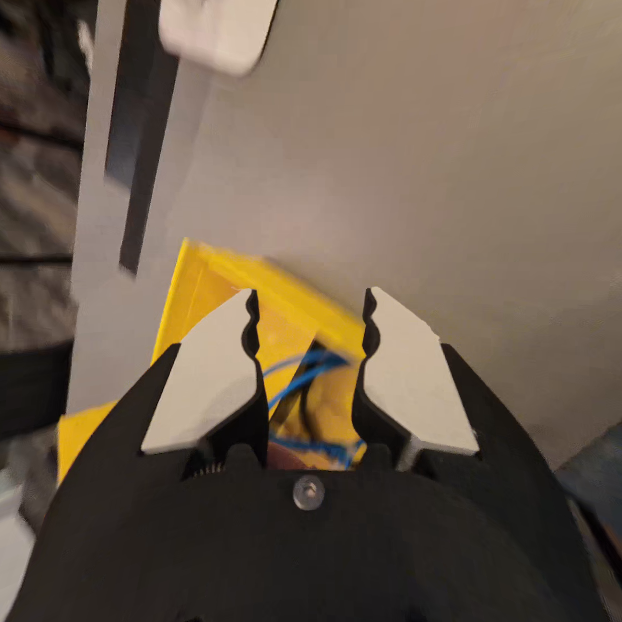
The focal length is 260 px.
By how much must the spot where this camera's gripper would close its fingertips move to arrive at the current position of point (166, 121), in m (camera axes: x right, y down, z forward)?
(-0.196, -0.246, 0.210)

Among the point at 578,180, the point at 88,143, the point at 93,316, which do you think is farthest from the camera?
the point at 93,316

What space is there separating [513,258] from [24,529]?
5624 mm

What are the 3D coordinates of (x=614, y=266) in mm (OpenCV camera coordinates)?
(225, -33, 194)

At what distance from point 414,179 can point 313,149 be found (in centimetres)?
11.1

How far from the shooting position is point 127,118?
0.38 m

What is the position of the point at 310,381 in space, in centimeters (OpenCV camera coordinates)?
(-0.1, 8.5, 31.6)

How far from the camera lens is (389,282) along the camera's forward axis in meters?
0.27

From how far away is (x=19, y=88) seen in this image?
169.4 centimetres

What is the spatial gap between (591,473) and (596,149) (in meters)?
0.28

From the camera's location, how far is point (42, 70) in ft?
5.10

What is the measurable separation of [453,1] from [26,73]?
2666 millimetres

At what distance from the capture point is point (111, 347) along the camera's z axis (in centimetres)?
51.9

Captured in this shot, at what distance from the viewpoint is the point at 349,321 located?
0.26m

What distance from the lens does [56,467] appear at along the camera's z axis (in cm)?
261.8

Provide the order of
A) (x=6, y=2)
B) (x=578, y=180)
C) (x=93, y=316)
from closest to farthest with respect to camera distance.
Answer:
1. (x=578, y=180)
2. (x=93, y=316)
3. (x=6, y=2)

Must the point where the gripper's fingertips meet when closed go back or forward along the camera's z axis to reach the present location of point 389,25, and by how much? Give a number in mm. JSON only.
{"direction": "forward", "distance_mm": 85}

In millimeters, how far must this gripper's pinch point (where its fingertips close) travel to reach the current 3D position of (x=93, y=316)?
581

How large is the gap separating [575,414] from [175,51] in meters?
0.58

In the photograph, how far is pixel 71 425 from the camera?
0.45m

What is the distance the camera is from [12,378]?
0.76 m

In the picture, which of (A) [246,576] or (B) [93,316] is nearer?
(A) [246,576]

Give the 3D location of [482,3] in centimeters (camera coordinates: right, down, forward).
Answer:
(13.1, -23.6, 20.0)

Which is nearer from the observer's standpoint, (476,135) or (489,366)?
(476,135)

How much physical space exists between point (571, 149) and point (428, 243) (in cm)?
11.2

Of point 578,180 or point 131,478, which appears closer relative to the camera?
point 131,478

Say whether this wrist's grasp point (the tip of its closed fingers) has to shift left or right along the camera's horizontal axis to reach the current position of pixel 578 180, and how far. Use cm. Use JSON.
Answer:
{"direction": "right", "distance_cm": 19.9}
